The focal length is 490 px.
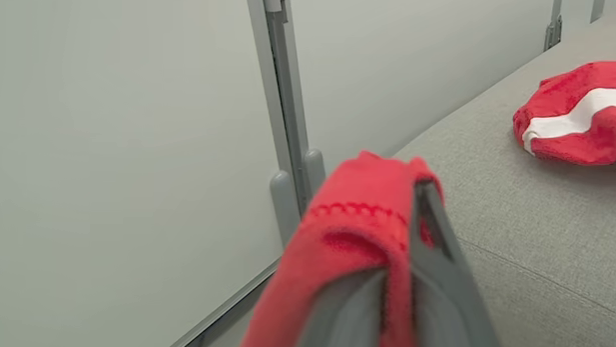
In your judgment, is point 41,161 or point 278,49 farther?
point 278,49

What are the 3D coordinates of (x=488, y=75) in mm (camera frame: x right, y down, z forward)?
(482, -265, 1245)

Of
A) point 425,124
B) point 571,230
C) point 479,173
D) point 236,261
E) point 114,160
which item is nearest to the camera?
point 571,230

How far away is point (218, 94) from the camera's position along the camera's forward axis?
68.6 centimetres

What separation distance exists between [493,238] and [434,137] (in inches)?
8.03

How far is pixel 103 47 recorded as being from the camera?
56.5 centimetres

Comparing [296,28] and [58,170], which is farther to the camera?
[296,28]

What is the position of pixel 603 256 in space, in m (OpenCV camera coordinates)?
(0.266, 0.077, 0.404)

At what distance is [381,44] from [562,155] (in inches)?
19.63

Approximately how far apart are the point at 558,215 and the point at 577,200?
30mm

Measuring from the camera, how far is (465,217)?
0.493 meters

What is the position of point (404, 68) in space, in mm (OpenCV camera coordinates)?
(194, -213, 966)

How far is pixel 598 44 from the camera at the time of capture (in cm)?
80.4

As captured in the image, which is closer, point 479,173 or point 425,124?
point 479,173

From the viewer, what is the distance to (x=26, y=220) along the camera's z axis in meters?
0.570

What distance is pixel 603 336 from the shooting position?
0.379 m

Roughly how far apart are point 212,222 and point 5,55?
33.6 cm

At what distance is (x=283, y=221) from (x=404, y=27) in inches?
17.08

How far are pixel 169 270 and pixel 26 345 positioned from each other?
0.176 metres

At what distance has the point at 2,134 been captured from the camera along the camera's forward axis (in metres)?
0.528

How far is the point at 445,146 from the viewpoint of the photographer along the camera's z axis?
600mm

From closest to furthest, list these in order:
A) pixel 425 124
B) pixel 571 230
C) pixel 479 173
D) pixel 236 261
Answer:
pixel 571 230, pixel 479 173, pixel 236 261, pixel 425 124

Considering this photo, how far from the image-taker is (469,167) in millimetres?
546
